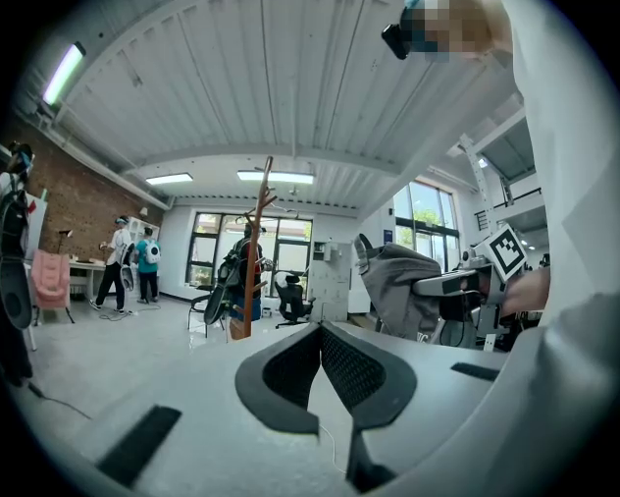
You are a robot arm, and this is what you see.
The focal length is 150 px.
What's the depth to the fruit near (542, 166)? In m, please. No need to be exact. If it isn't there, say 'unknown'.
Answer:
unknown
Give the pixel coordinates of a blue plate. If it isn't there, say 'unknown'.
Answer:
unknown
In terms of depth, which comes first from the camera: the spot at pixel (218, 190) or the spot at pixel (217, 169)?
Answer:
The spot at pixel (217, 169)
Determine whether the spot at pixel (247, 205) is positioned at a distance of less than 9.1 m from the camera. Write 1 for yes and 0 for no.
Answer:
1
